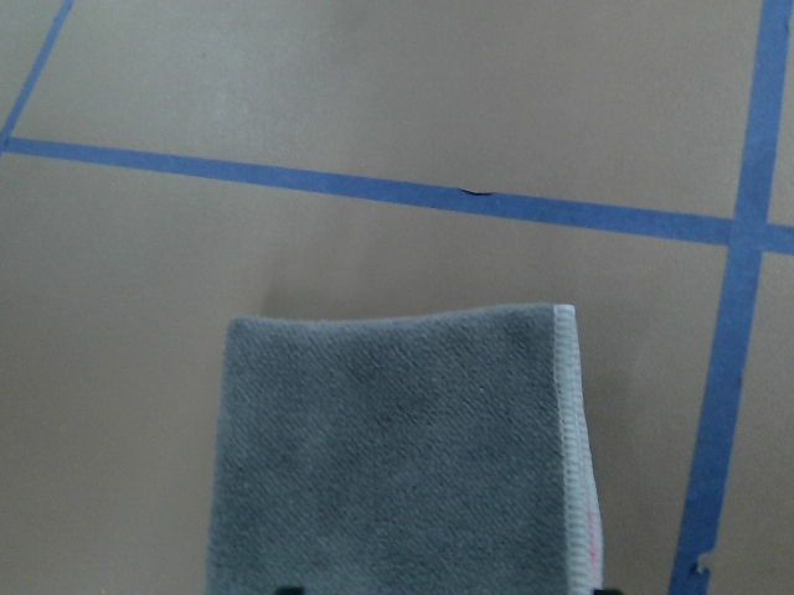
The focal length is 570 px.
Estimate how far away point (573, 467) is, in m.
0.177
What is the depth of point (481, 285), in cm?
22.0
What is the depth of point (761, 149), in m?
0.200
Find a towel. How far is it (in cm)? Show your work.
Position in the image: (401, 455)
Opposite edges: (217, 449), (588, 449)
Size in the image = 588 − 217 = 371 px
Actual size ≈ 13.2 cm
Depth = focal length × actual size / size in the image = 570 × 13.2 / 371 = 20.3 cm
